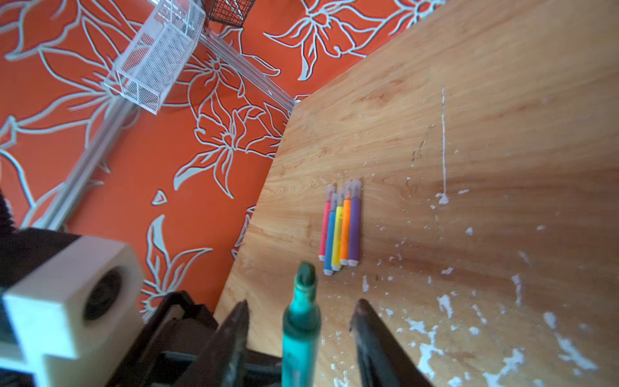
1. how far apart the spot at (x=114, y=257) and the spot at (x=550, y=64)
(a) 76.5 cm
(b) 39.1 cm
(b)
2. Please report the distance between the lens and the spot at (x=421, y=232).
(a) 26.0 cm
(b) 15.1 cm
(a)
3. The spot at (x=550, y=64) is how far from the camera?
(a) 48.5 cm
(b) 22.6 cm
(b)
